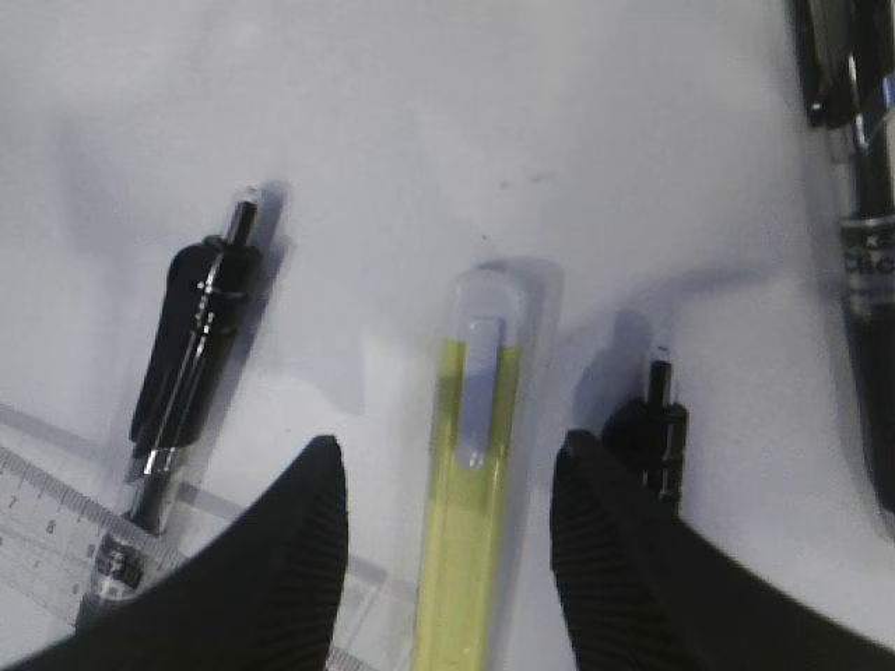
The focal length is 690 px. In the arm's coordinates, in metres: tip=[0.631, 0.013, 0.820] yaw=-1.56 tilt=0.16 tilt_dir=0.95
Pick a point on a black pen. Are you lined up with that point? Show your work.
Black pen: pixel (843, 35)
Going straight down, the gripper lands at: (449, 427)
Error right in the picture ≈ 0.064 m
Error up in the picture ≈ 0.069 m
Picture right, in the arm's axes = (cos(yaw), sin(yaw)) = (cos(-1.56), sin(-1.56)) = (0.011, -1.000)
Picture up, in the arm's axes = (-sin(yaw), cos(yaw)) = (1.000, 0.011)
Move = error right · picture right + error up · picture up = 0.064 · (0.011, -1.000) + 0.069 · (1.000, 0.011) = (0.070, -0.063) m
New position = tip + move = (0.631, 0.013) + (0.070, -0.063) = (0.701, -0.050) m
Length of the move = √(0.070² + (-0.063)²) = 0.094 m
Lined up (within 0.02 m)? 0.094 ≥ 0.02, so no
